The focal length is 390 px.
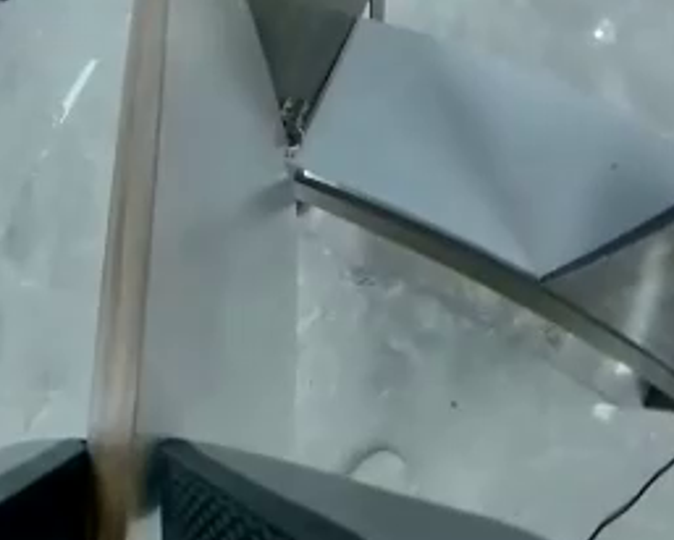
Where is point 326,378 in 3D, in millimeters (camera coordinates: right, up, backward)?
(-12, -193, -736)

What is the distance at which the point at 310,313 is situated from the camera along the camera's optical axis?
2.486 ft

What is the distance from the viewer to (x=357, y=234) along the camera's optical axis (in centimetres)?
78.4

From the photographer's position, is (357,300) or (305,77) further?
(357,300)

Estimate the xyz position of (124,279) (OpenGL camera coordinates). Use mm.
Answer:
(-56, -3, -96)

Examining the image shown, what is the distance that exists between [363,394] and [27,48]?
4.611 feet

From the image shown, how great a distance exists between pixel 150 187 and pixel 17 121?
1.215 meters

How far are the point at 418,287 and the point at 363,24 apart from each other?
17.69 inches

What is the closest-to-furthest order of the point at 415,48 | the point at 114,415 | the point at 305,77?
the point at 114,415, the point at 305,77, the point at 415,48

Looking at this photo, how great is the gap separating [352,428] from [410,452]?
0.355 feet

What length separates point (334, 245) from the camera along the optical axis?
0.781m

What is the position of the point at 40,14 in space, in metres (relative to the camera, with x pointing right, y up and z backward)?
(-0.916, 0.925, -0.944)

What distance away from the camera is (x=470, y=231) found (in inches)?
21.88

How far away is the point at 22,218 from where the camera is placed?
2.598ft

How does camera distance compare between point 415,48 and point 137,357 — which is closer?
point 137,357

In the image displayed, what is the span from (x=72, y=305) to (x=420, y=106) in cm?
79.0

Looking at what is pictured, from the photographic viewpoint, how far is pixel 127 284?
9.7cm

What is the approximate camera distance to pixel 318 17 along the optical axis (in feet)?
1.585

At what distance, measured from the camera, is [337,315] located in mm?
758

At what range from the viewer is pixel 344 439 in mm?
718

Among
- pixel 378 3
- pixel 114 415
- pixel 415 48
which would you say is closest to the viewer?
pixel 114 415

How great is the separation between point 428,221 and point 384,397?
331 mm

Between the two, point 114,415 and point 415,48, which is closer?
point 114,415
